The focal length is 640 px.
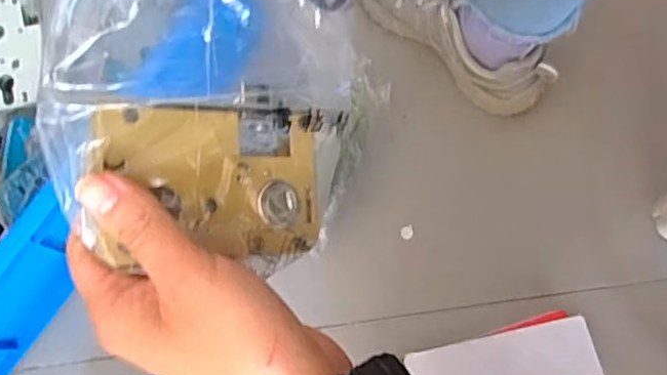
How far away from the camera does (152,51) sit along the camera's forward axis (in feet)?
0.747

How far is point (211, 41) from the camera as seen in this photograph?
24.0cm

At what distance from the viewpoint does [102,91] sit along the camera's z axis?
0.737 feet

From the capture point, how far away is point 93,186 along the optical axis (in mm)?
217

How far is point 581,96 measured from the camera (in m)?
0.747

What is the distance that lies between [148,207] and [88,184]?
0.021 metres

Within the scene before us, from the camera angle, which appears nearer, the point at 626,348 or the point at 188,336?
the point at 188,336

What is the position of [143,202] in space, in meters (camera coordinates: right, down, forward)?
(-0.066, 0.005, 0.221)

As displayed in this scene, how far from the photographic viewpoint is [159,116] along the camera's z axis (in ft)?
0.790

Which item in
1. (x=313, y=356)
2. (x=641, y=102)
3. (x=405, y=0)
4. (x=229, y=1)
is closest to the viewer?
(x=313, y=356)

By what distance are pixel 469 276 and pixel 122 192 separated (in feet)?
1.596

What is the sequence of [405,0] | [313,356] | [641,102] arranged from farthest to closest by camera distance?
[641,102]
[405,0]
[313,356]

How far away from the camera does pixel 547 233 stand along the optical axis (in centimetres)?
67.9

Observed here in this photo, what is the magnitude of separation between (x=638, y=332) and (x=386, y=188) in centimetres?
28.9

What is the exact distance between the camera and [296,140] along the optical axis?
0.274m

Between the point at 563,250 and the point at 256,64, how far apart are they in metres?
0.509

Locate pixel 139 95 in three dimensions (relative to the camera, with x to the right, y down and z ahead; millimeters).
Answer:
(-71, -33, 231)

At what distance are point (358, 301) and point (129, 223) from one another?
43.8cm

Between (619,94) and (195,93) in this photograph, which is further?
(619,94)

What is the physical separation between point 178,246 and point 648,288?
1.893 ft

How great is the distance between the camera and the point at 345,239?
63.8cm

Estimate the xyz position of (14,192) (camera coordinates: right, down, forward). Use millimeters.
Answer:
(-283, 4, 559)

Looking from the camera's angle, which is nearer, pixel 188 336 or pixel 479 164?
pixel 188 336
